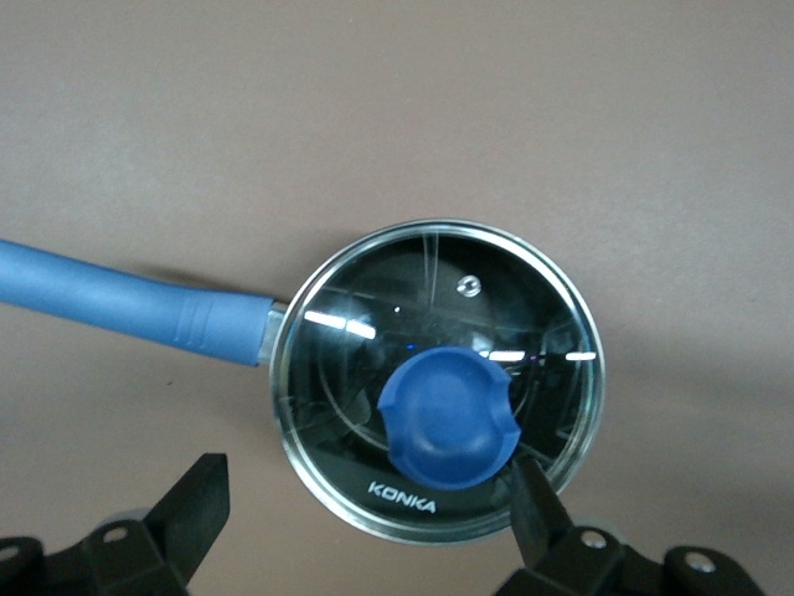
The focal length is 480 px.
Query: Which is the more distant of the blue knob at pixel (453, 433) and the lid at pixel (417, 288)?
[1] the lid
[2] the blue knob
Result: [1]
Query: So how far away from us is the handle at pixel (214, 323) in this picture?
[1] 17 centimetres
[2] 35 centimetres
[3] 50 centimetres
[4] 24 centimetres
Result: [4]
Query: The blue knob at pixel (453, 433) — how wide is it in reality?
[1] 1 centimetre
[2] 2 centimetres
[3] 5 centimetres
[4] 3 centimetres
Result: [3]
